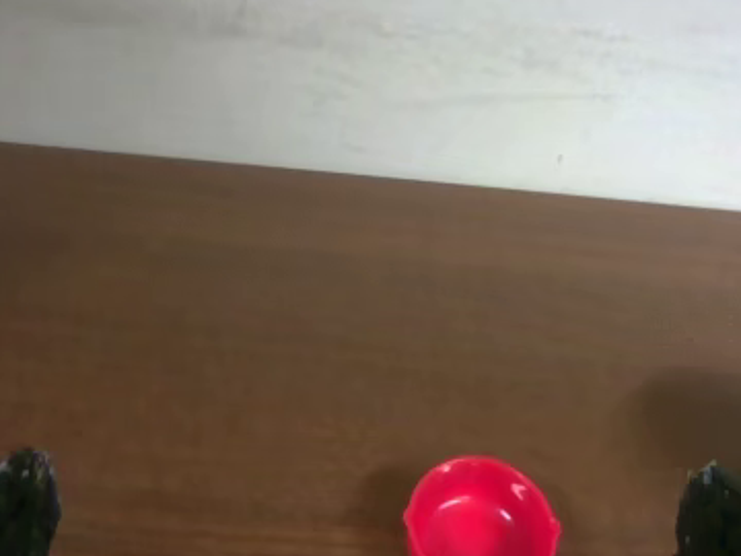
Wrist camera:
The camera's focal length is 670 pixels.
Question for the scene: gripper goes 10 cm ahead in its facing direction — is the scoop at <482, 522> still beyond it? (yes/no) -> Yes.
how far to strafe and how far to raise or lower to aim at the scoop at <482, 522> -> Right 4.5 cm / down 15.9 cm.
